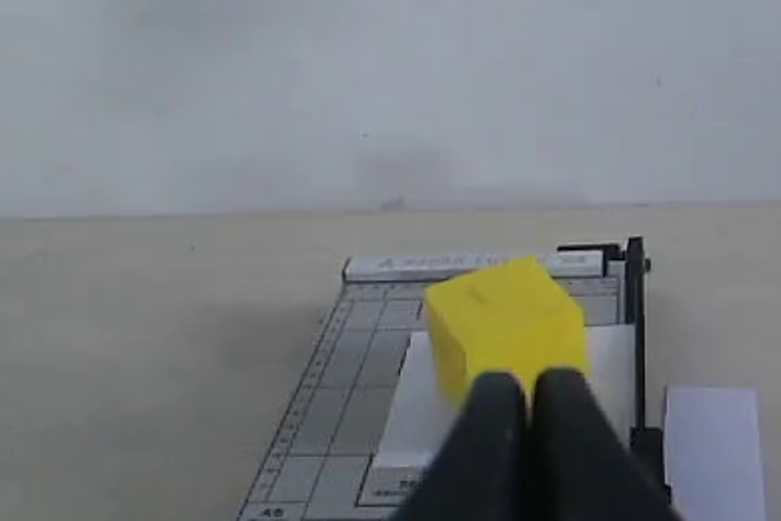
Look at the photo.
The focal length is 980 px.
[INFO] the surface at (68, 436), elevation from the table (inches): 0
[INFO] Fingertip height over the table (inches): 11
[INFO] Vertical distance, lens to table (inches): 14
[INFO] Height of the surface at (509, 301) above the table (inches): 4
